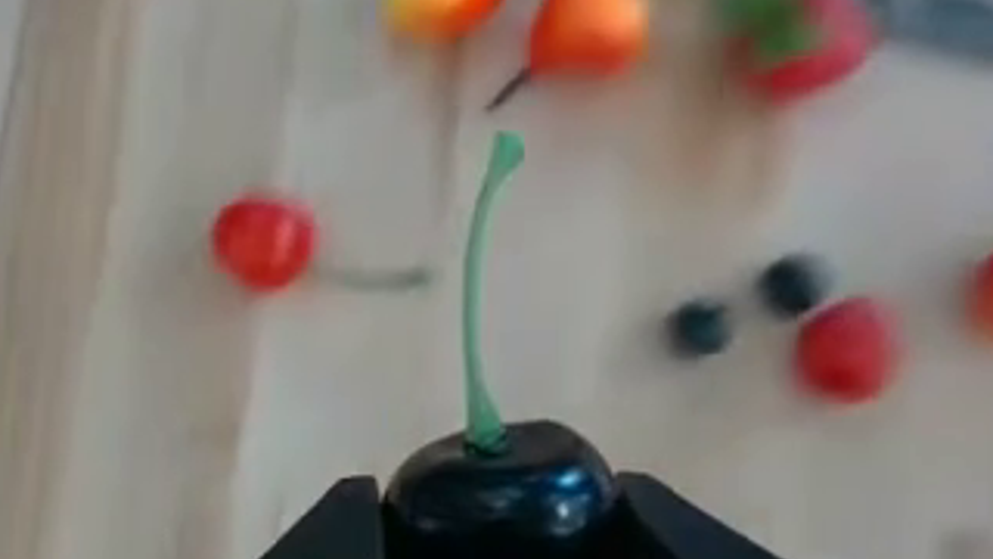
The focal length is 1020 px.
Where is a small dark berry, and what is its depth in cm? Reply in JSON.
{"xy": [792, 284], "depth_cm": 25.5}
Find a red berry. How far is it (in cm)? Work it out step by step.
Pixel: (848, 336)
Edge pixels: (795, 350), (898, 350)
Size in the image = 898 − 795 = 103 px
True size ≈ 2.4 cm
Depth = focal length × true size / size in the image = 1020 × 2.4 / 103 = 23.8 cm
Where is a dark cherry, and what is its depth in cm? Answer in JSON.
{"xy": [498, 517], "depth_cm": 9.5}
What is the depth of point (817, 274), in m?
0.255
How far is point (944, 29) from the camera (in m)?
0.272
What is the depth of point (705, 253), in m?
0.265
